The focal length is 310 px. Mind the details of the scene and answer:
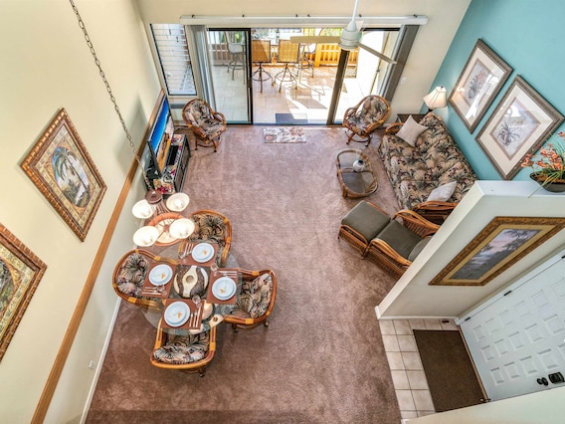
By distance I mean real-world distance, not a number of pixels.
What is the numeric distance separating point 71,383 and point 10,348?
100 cm

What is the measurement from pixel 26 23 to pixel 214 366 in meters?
3.79

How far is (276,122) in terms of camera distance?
6.70 metres

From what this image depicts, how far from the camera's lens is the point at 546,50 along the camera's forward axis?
373 cm

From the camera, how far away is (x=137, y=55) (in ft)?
15.7

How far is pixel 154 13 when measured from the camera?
16.1ft

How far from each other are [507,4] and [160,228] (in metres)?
5.34

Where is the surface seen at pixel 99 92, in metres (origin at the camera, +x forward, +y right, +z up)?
(3.64, -2.16, 1.42)

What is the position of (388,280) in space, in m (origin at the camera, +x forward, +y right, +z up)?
(4.44, 1.50, -0.97)

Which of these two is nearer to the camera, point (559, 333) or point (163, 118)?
point (559, 333)

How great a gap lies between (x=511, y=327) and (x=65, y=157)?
15.6 feet

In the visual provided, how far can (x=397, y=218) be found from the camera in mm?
5051

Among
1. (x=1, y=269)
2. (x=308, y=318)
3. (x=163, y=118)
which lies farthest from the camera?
(x=163, y=118)

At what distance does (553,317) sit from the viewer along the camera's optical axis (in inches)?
111

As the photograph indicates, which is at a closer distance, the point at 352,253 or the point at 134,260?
the point at 134,260

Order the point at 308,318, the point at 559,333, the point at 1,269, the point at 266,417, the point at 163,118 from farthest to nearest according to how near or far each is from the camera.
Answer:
the point at 163,118 → the point at 308,318 → the point at 266,417 → the point at 559,333 → the point at 1,269

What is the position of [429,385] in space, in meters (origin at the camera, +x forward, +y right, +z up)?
(3.62, 1.70, -2.01)

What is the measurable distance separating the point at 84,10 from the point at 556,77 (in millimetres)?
5331

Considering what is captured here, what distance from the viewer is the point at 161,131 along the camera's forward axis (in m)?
5.05

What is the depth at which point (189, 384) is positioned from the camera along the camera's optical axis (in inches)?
139

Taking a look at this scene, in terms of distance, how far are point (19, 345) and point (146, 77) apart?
4281 mm

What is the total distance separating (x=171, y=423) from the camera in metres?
3.29

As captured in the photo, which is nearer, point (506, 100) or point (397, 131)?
point (506, 100)
